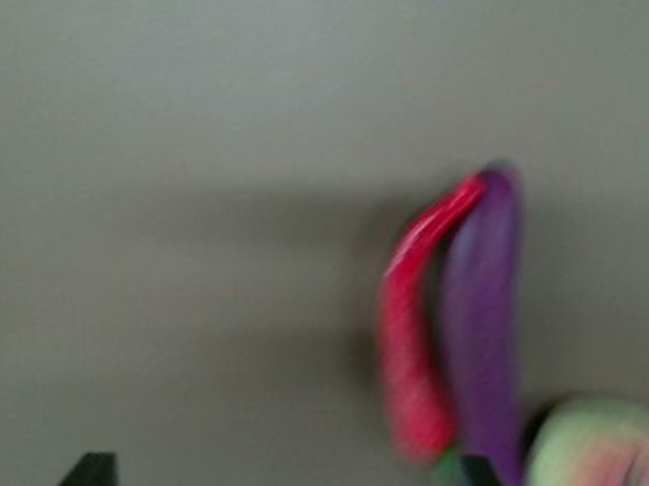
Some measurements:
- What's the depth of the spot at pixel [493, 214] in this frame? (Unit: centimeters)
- around 31.8 centimeters
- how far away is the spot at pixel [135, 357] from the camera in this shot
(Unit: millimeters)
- around 365 millimeters
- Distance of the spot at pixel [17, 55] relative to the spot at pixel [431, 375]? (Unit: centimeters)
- around 28.1 centimeters
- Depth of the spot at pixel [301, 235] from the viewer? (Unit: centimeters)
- around 35.2 centimeters
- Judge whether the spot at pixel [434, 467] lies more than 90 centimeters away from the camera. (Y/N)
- N
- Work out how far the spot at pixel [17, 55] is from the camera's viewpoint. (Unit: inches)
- around 12.9 inches
